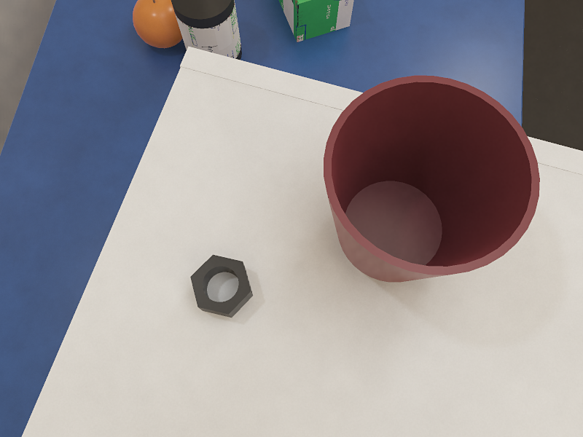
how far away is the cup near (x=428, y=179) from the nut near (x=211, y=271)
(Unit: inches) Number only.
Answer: 4.6
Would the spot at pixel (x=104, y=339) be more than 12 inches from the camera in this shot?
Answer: no
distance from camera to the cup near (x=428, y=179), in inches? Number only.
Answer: 10.0
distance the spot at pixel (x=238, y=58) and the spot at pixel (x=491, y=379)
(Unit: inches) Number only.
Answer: 18.8
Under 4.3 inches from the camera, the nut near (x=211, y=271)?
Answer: no
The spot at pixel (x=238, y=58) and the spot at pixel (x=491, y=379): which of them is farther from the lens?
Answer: spot at pixel (x=238, y=58)
